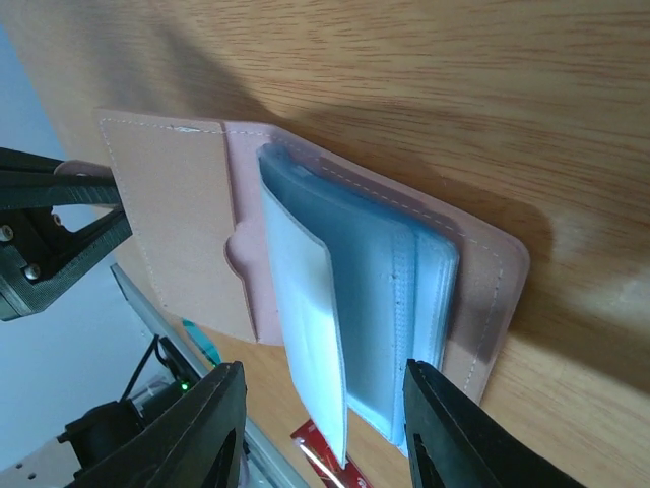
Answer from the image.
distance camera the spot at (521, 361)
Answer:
About 9.4 centimetres
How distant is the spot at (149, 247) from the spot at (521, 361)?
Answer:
About 15.0 centimetres
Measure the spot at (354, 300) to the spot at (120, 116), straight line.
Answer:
About 10.6 centimetres
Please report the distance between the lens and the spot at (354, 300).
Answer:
About 10.8 centimetres
